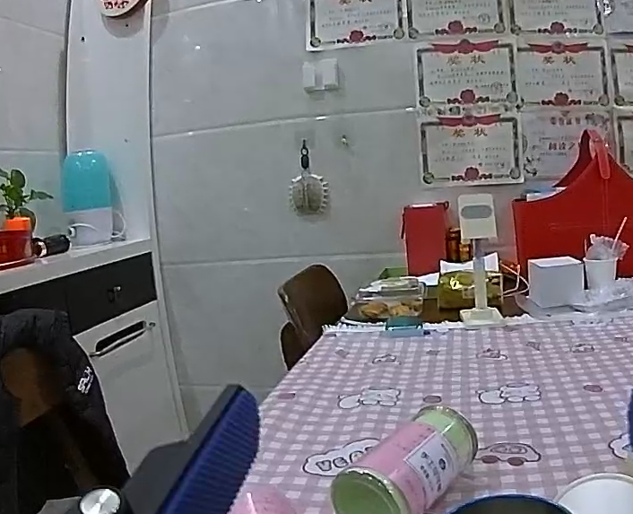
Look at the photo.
[request] Camera distance of pixel column 329, row 460? A rough figure will do. Tell me briefly.
[reply] Its depth is about 21 in.
[request] What's the depth to pixel column 26, row 124? A rough figure will do. Tell me briefly.
[reply] About 60 in.
[request] Could you tell me how far apart pixel column 329, row 460 and pixel column 463, row 435 really are? A rough figure will do. Tell me briefly.
[reply] My estimate is 6 in.
[request] Checking: how far is pixel column 264, row 494 from my camera right now? A rough figure will do. Tell me briefly.
[reply] Pixel column 264, row 494 sits about 15 in away.
[request] I'd like to know which is nearer the camera: pixel column 463, row 435 or pixel column 570, row 68. Tell me briefly.
[reply] Closer: pixel column 463, row 435
